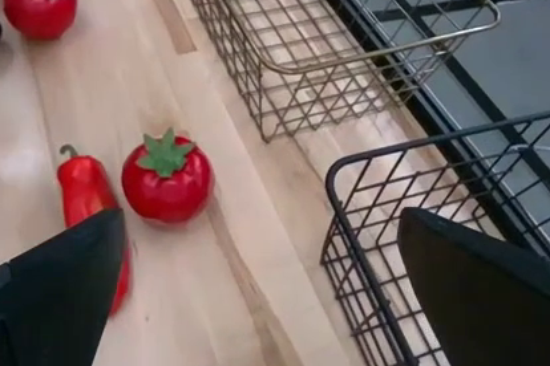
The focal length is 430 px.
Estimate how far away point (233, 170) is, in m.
0.387
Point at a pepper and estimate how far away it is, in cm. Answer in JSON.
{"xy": [81, 174], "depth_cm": 33.0}
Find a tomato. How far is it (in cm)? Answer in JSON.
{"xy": [168, 173], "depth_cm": 30.5}
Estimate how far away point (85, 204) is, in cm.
31.7
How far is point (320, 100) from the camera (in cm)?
43.9
